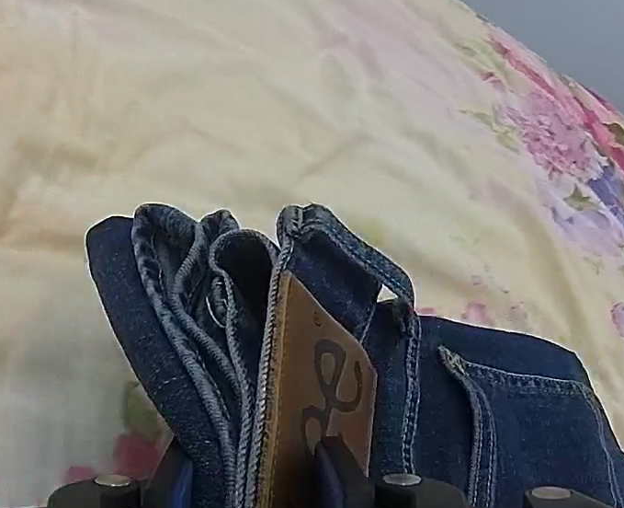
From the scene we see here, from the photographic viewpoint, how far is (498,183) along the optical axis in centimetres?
53.7

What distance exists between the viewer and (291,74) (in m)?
0.457

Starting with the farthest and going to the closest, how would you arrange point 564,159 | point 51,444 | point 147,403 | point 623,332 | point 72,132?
point 564,159 → point 623,332 → point 72,132 → point 147,403 → point 51,444

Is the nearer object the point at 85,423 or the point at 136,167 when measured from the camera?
the point at 85,423

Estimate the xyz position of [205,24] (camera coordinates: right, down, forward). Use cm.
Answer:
(-6.9, -15.3, 43.5)

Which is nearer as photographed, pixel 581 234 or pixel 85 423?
pixel 85 423

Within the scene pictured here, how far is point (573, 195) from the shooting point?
644 millimetres

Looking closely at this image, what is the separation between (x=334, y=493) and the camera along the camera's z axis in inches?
4.39

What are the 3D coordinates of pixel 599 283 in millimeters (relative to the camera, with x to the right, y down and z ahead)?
(243, 23, 545)

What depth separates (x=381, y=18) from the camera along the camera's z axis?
0.624 metres

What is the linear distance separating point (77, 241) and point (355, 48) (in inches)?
13.53

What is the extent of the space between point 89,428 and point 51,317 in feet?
0.148

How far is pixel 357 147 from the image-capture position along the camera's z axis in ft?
1.461

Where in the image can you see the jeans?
(500, 410)

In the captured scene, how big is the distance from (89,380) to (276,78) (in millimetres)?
266

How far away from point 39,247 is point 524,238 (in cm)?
37.5

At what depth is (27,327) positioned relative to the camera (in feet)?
0.770

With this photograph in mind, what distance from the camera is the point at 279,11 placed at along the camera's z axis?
0.511 meters
